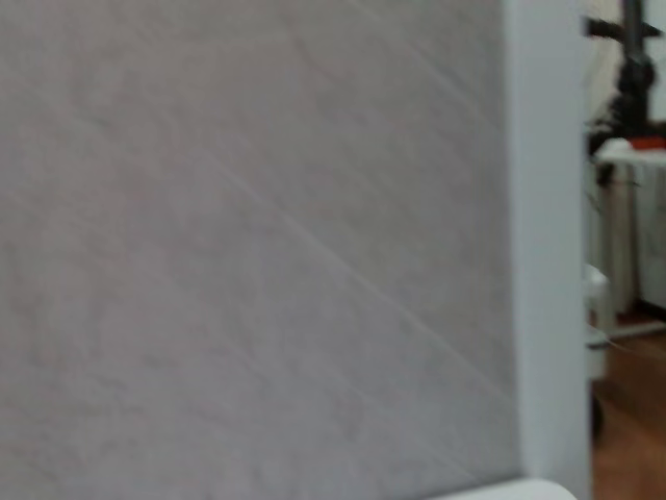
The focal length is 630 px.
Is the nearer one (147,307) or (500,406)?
(147,307)

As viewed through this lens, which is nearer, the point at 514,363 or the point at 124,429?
the point at 124,429

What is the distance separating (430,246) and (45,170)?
0.289 meters

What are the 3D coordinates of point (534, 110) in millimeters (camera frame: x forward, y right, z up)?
(497, 152, 110)

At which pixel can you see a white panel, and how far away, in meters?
[547,260], 0.522 meters

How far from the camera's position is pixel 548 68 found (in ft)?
1.614

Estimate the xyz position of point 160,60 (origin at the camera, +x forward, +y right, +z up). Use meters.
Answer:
(0.448, -0.126, 0.134)

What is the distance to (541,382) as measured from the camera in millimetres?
542

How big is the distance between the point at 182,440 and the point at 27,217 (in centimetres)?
20.1

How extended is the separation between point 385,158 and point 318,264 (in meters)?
0.096

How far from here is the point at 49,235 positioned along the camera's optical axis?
17.77 inches

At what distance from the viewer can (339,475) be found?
523 mm

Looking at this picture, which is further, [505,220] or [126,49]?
[505,220]

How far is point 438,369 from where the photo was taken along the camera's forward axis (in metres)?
0.524

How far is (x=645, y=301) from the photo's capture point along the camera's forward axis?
2.611 meters

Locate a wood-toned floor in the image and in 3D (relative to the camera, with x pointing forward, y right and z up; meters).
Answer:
(635,438), at (1.813, 0.841, -0.531)

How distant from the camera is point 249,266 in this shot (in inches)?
18.88

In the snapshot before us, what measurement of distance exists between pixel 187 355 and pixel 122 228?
10.7cm

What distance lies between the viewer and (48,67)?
1.432 ft
